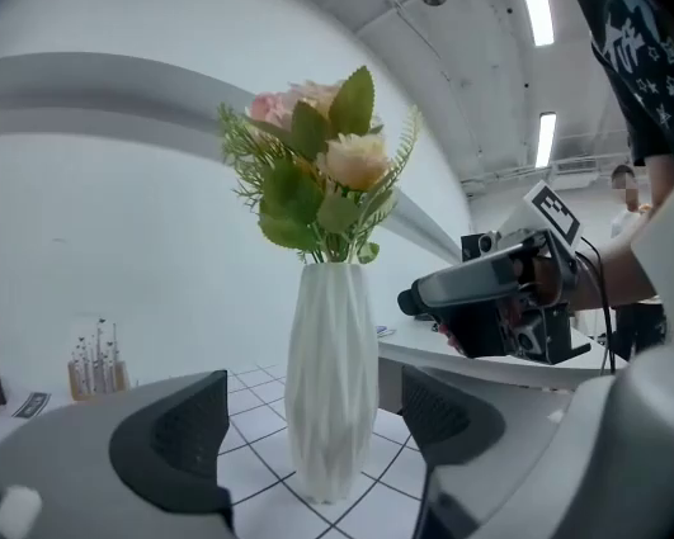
(1) Work out whether point (175, 254) or the white faceted vase at (330, 378) is the more distant one.
Solution: point (175, 254)
(2) Point (344, 374) and point (418, 190): how much farther off is the second one? Use cm.
Solution: 108.1 cm
(3) How far from the camera would you say point (444, 149) is? Use cm.
Solution: 251.6 cm
